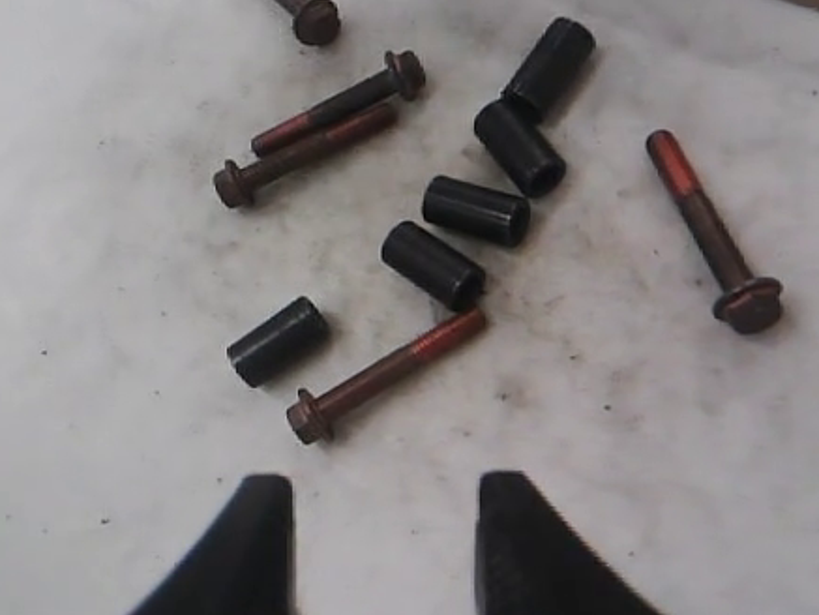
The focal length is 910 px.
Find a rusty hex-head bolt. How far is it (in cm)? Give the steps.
Position in the image: (237, 184)
Edge pixels: (218, 194), (382, 103)
Size in pixels = √((382 - 218)² + (194 - 103)²) = 188 px
Real size ≈ 7.2 cm
Depth = focal length × real size / size in pixels = 910 × 7.2 / 188 = 34.9 cm
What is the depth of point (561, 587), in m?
0.087
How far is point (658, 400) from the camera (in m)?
0.285
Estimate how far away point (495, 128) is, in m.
0.318
